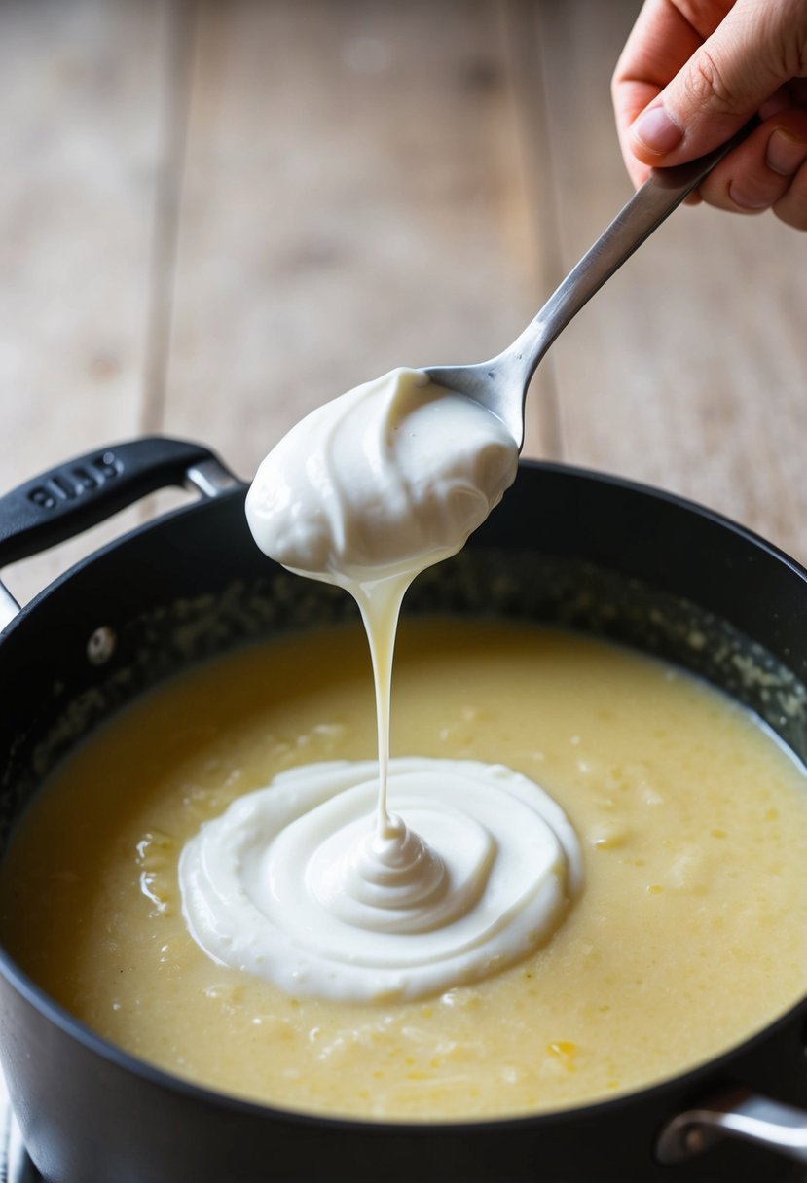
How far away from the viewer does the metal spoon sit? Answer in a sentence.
The depth of the metal spoon is 64.1 cm.
